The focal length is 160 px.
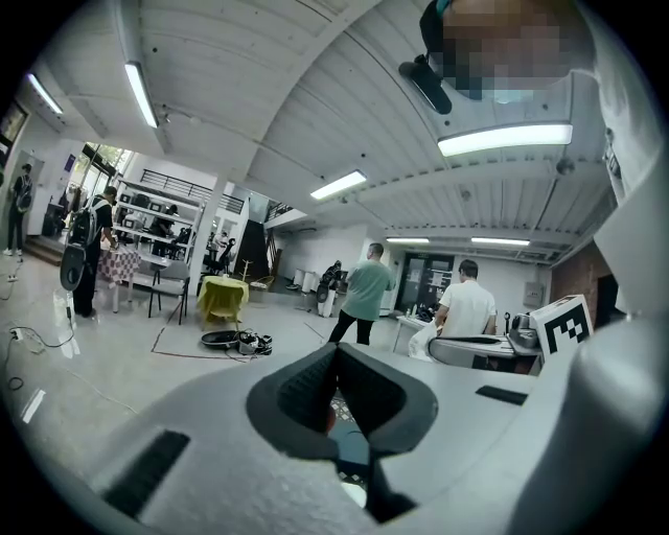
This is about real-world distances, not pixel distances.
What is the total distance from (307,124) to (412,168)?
155.0 cm

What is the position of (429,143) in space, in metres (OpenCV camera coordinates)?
(1.116, -1.446, 1.405)

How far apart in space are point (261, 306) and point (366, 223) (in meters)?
3.50

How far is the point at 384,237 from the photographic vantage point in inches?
184.44

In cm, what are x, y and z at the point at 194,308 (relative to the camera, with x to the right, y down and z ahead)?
(-235.6, 72.2, 210.6)

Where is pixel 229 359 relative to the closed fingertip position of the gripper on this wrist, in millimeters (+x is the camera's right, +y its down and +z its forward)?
(-1118, 944, 1234)

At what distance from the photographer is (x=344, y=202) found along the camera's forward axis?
9.160ft

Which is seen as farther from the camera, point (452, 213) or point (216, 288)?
point (452, 213)

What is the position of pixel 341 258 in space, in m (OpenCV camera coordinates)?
(0.214, -0.232, 4.714)

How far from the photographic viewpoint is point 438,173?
5.850 feet

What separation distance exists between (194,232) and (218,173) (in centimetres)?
141.7

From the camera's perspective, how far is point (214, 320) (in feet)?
6.64

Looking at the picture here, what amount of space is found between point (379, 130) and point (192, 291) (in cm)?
421.2

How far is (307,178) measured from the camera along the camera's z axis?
2.87 meters

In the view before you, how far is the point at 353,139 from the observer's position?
1.70m

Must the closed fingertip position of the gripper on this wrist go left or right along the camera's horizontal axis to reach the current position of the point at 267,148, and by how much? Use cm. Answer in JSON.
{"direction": "left", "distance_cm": 96.5}

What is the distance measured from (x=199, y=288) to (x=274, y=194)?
110.18 inches

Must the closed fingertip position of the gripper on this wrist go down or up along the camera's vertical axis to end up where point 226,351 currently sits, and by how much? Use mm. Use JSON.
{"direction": "down", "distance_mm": 916}

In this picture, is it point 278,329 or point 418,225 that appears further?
point 418,225

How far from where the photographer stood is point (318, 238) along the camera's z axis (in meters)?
5.67

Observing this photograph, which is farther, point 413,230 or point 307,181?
point 413,230

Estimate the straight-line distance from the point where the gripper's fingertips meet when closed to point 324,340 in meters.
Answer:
2.72

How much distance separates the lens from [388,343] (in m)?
2.96

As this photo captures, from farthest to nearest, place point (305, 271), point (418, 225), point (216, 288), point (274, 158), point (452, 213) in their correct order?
point (305, 271)
point (418, 225)
point (452, 213)
point (274, 158)
point (216, 288)

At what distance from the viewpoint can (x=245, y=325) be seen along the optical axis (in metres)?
2.23

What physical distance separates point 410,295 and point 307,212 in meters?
4.41

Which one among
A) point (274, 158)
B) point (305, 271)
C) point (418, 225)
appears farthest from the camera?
point (305, 271)
